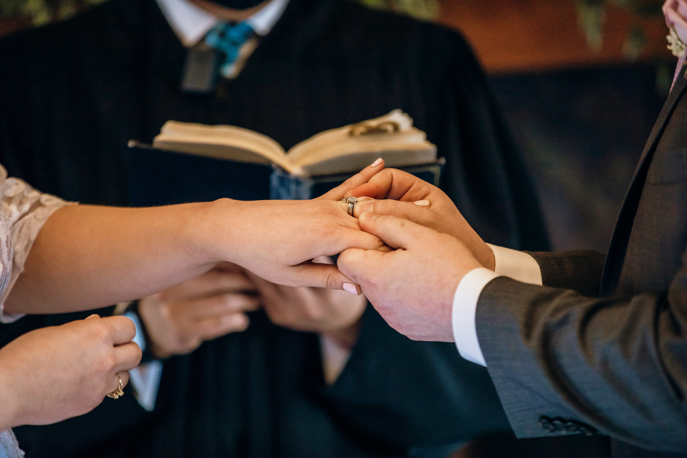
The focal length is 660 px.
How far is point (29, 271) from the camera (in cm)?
51.5
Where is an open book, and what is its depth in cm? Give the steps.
Position in the image: (309, 151)
Endpoints: (152, 144), (435, 146)
Apparent size = √((435 - 152)² + (146 - 144)²) = 283 px
Actual size ≈ 24.0 cm
Depth = focal length × actual size / apparent size = 660 × 24.0 / 283 = 56.0 cm
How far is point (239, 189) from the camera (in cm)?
53.5
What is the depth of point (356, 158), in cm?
54.8
